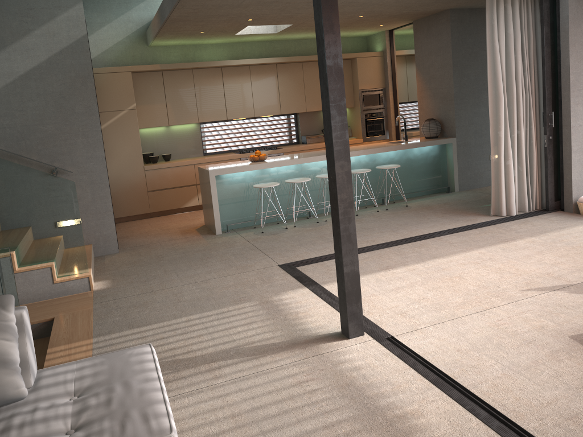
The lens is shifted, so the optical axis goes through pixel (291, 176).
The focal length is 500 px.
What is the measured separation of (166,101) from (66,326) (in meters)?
5.21

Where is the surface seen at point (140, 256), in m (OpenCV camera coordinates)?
(-1.85, 0.99, 6.19)

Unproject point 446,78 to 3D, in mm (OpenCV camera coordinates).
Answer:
(2546, -1616, 8288)

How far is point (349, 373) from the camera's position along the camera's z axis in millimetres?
3064

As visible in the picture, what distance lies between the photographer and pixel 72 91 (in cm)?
614

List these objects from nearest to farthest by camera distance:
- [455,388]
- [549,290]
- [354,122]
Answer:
1. [455,388]
2. [549,290]
3. [354,122]

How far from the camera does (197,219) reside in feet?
26.6

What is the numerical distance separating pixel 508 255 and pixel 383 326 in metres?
1.99

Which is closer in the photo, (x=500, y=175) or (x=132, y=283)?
(x=132, y=283)

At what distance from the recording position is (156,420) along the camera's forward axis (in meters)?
2.09

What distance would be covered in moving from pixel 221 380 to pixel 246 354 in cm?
34

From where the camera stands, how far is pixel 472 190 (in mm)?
8309

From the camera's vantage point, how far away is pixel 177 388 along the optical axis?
308 centimetres

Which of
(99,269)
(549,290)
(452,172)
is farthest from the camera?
(452,172)

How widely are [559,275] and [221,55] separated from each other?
22.8 feet

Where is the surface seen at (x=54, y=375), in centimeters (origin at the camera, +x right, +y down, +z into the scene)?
(-121, 102, 258)

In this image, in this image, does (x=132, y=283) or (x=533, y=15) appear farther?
(x=533, y=15)

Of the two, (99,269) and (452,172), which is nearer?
(99,269)

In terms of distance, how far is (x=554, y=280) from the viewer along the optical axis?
167 inches

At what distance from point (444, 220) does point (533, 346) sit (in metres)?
3.40

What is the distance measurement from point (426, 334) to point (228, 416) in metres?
1.51

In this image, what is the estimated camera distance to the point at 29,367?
251 centimetres

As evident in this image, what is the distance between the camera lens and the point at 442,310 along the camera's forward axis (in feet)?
12.7
